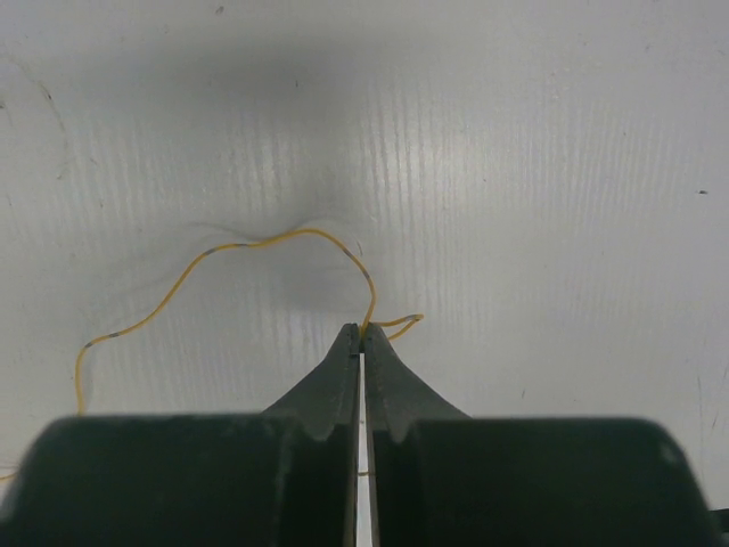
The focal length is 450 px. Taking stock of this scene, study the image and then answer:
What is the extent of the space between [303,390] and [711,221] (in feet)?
0.690

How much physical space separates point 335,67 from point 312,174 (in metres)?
0.041

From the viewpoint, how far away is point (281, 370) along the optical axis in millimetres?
202

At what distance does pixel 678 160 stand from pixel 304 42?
16.6 centimetres

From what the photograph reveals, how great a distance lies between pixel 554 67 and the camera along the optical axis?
177 mm

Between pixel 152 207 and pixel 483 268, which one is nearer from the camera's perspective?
pixel 152 207

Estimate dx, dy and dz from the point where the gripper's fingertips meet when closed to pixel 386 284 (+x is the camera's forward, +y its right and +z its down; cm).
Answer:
(4.6, 1.0, -1.5)

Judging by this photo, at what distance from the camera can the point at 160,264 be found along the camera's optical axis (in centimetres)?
18.3

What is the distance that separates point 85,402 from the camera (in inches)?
7.75

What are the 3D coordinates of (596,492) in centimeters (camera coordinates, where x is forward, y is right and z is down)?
(3.0, 1.6, 1.4)

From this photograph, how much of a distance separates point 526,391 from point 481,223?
88 millimetres

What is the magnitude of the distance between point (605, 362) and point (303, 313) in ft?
0.490

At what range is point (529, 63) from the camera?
0.176m

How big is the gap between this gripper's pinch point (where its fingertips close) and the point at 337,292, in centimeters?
4.8

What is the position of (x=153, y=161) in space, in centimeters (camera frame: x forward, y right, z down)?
(17.2, -8.3, -4.6)

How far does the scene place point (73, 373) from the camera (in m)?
0.193

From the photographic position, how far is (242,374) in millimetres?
200

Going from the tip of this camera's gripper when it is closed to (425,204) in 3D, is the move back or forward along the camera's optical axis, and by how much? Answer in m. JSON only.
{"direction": "forward", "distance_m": 0.038}

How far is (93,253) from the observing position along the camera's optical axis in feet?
0.589

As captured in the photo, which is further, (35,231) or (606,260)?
(606,260)

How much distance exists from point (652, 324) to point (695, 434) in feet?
0.245

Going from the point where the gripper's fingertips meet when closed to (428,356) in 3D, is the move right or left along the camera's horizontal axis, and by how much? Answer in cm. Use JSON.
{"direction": "right", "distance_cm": 3.1}

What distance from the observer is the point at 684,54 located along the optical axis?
180 mm

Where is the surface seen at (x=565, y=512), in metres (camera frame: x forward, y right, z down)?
(0.029, 0.013, 0.015)

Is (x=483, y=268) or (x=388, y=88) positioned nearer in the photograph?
(x=388, y=88)
